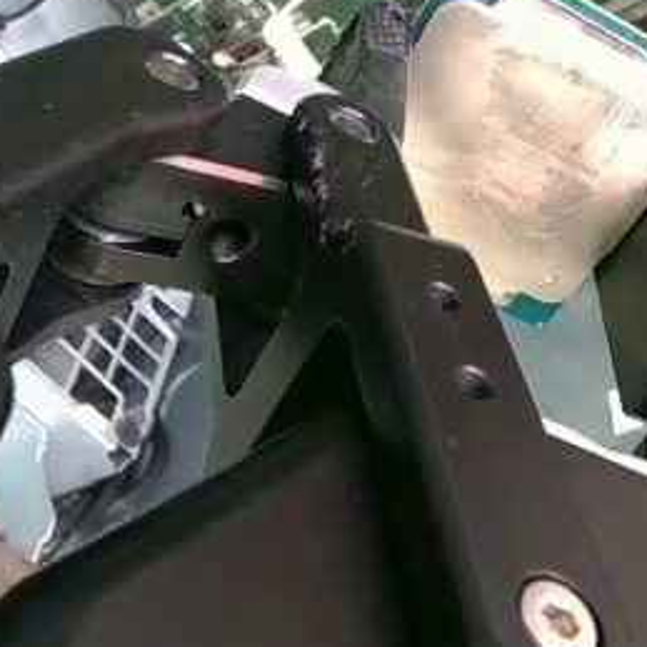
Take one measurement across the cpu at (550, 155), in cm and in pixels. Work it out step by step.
True span ~ 4.1 cm
Edges: (407, 70), (641, 210)
Span in the image = sqrt((641 - 407)**2 + (210 - 70)**2) = 273 px
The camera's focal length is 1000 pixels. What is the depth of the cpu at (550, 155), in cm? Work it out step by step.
Distance = focal length * true span / span in the image = 1000 * 4.1 / 273 = 15.0 cm
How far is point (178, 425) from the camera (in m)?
0.383
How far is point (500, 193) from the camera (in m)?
0.148
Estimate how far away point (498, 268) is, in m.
0.155
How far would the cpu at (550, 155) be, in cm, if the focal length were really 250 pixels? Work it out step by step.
Distance = focal length * true span / span in the image = 250 * 4.1 / 273 = 3.8 cm
